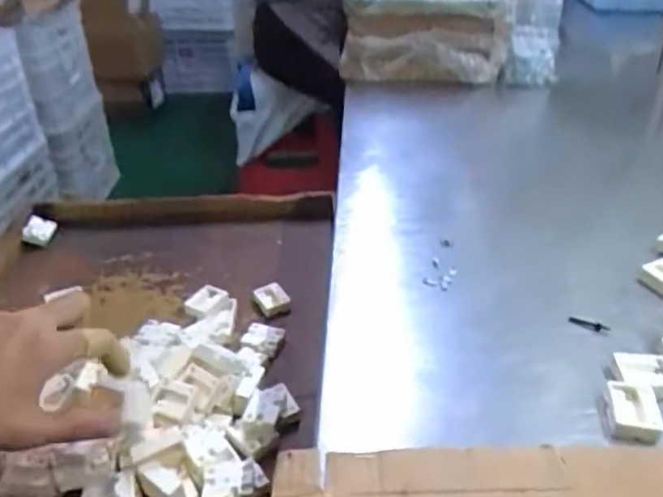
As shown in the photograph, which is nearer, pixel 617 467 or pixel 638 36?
pixel 617 467

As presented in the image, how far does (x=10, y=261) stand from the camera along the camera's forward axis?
2.449 ft

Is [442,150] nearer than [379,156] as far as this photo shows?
No

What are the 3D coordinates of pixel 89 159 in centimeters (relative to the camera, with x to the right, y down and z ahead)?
(-83.5, -30.7, 211.7)

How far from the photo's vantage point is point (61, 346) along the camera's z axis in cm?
38.8

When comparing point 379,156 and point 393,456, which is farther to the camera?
point 379,156

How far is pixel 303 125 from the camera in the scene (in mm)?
2137

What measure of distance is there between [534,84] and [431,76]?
16.2 centimetres

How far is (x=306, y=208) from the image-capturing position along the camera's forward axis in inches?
30.66

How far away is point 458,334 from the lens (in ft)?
1.41

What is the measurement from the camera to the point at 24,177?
190.0 centimetres

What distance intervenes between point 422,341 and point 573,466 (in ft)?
0.46

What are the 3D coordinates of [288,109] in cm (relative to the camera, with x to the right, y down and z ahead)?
(-14.9, -48.7, 209.4)

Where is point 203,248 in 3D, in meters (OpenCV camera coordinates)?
(-0.160, 0.000, 0.757)

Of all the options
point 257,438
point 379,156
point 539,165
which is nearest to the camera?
point 257,438

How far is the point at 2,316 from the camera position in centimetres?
39.2

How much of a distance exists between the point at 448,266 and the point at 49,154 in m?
2.02

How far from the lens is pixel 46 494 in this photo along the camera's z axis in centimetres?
45.5

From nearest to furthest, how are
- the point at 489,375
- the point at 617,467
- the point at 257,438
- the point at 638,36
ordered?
the point at 617,467 < the point at 489,375 < the point at 257,438 < the point at 638,36

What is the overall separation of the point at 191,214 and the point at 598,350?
558mm

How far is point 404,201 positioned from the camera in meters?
0.58

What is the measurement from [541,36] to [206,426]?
763 millimetres

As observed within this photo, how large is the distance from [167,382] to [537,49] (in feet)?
2.41
